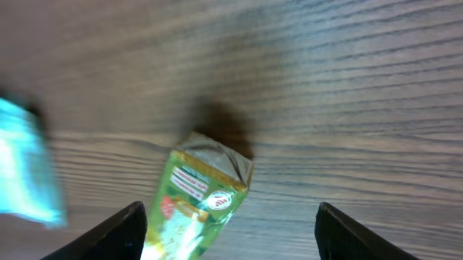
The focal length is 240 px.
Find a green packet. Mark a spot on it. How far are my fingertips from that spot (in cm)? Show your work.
Where the fingertips would meet: pixel (228, 215), depth ~ 9.5 cm
Green packet: pixel (200, 197), depth ~ 14.4 cm
Ahead = object depth - fingertip depth = 14.4 - 9.5 = 4.9 cm
Right of the fingertips ~ -1.8 cm
Down from the fingertips ~ 0.7 cm
Total distance = sqrt(ahead**2 + right**2 + down**2) = sqrt(4.9**2 + (-1.8)**2 + 0.7**2) = 5.3 cm
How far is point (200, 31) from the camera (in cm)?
16.7
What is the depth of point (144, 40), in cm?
17.6
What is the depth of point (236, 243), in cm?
20.9
